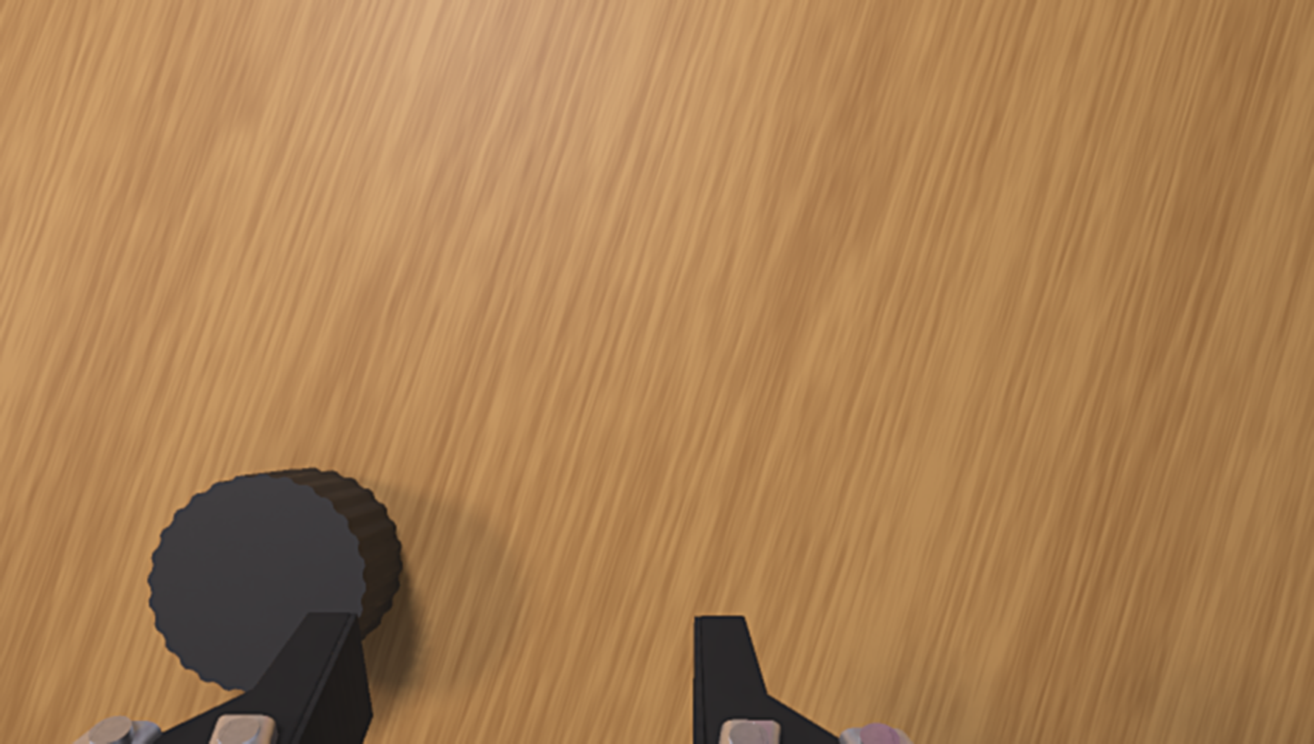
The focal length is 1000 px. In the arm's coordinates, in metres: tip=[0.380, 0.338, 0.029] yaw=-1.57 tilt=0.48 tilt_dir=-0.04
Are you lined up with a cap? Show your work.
Cap: pixel (268, 568)
Going straight down, the gripper lands at: (577, 571)
Offset right in the image ≈ -0.062 m
Offset up in the image ≈ 0.004 m
Image right, in the arm's axes = (cos(yaw), sin(yaw)) = (cos(-1.57), sin(-1.57)) = (0.001, -1.000)
Image up, in the arm's axes = (-sin(yaw), cos(yaw)) = (1.000, 0.001)
Move = offset right × image right + offset up × image up = -0.062 × (0.001, -1.000) + 0.004 × (1.000, 0.001) = (0.004, 0.062) m
New position = tip + move = (0.380, 0.338) + (0.004, 0.062) = (0.384, 0.400) m
Distance to move = √(0.004² + 0.062²) = 0.062 m
Lined up (within 0.02 m)? 0.062 ≥ 0.02, so no
